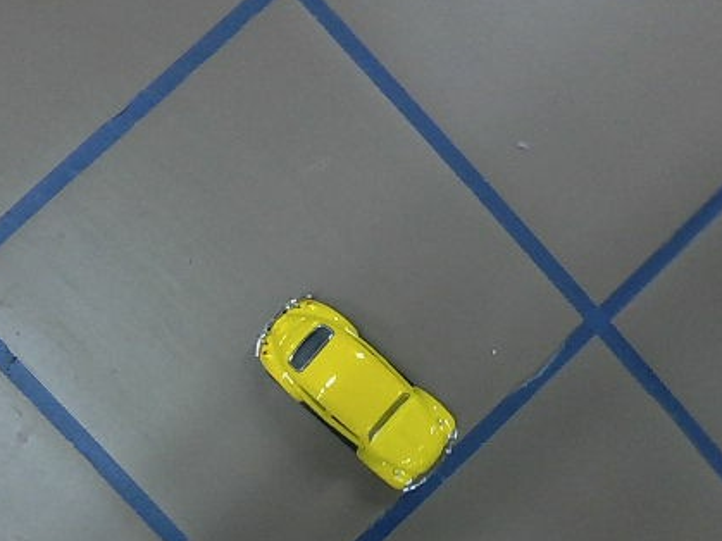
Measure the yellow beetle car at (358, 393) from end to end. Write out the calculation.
True size: about 10.8 cm
Opposite edges: (274, 319), (436, 463)
Apparent size = sqrt((436 - 274)^2 + (463 - 319)^2) = 217 px
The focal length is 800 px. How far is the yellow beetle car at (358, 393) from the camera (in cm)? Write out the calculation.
Distance from the camera = focal length * true size / apparent size = 800 * 10.8 / 217 = 39.8 cm
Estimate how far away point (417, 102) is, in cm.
41.6
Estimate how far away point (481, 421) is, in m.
0.424
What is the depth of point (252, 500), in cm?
41.4
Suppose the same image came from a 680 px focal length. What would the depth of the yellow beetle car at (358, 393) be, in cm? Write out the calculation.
Distance from the camera = focal length * true size / apparent size = 680 * 10.8 / 217 = 33.8 cm
